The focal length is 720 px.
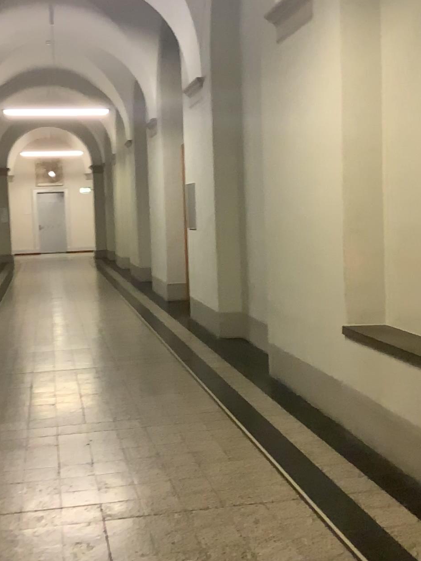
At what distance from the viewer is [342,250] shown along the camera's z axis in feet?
15.9

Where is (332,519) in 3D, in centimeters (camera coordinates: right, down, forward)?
(57, 112, 345)

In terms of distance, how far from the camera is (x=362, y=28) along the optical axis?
15.0 feet

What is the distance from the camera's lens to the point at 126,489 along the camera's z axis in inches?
151

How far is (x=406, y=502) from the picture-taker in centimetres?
361

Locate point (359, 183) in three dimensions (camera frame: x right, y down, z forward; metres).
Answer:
(0.98, -0.64, 4.74)

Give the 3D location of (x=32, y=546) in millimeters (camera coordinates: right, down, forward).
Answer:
(-791, 1181, 3197)

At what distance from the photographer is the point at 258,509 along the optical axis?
3568 millimetres

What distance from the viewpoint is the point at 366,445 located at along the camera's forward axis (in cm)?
440

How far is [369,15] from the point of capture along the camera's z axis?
4.54m

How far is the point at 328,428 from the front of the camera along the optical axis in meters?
4.79

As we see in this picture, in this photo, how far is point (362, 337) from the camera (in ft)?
14.6
